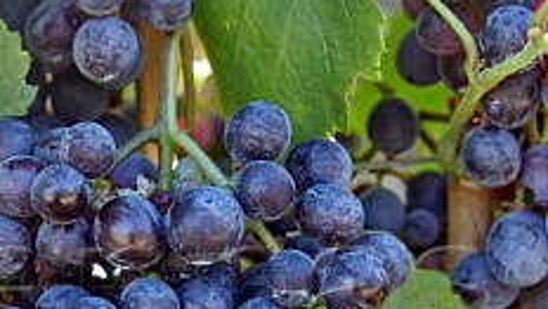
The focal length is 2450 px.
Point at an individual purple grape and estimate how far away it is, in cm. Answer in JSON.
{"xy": [204, 225], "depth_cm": 59.7}
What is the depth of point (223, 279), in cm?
61.6
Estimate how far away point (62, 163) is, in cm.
61.8
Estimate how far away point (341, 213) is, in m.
0.615
